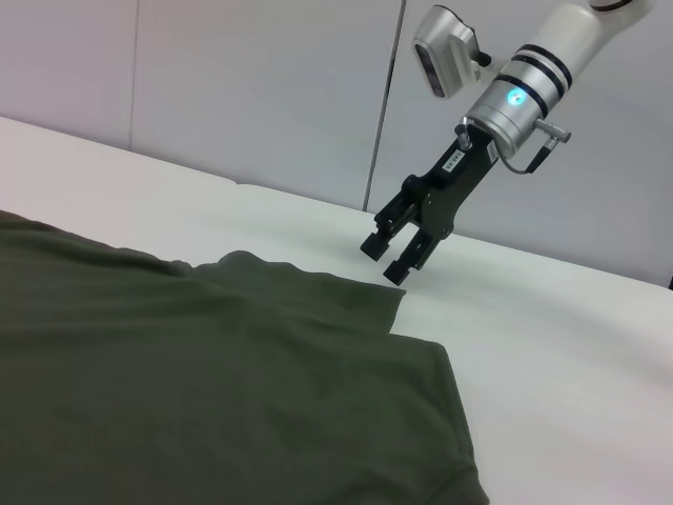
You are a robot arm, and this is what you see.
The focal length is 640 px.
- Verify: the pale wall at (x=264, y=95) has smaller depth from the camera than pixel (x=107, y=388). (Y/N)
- N.
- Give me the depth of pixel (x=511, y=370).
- Approximately 48.5 cm.
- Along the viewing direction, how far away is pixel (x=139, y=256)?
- Approximately 55.0 cm.
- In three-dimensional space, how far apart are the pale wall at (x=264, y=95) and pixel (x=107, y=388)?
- Approximately 55.7 cm.
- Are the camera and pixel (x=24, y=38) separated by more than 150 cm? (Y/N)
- N.
